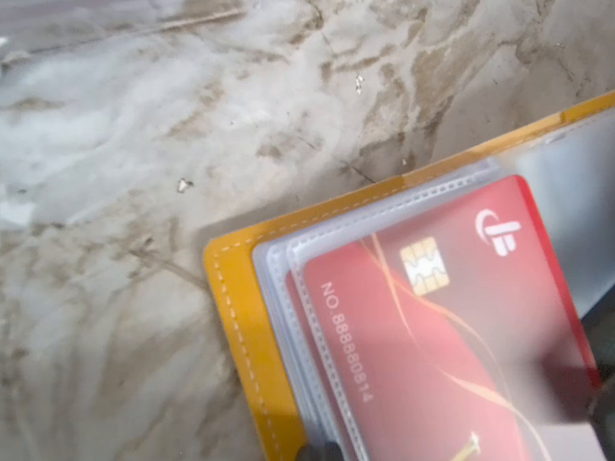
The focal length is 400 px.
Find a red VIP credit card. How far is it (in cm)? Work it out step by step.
Position in the image: (441, 302)
Opposite edges: (360, 439), (590, 354)
Span in pixels = sqrt((590 - 360)**2 + (439 - 354)**2) = 245 px
Physical span ~ 5.5 cm
Depth = focal length * physical span / span in pixels = 400 * 5.5 / 245 = 9.0 cm
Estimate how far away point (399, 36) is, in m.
0.139
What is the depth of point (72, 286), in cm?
9.1
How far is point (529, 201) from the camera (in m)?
0.091
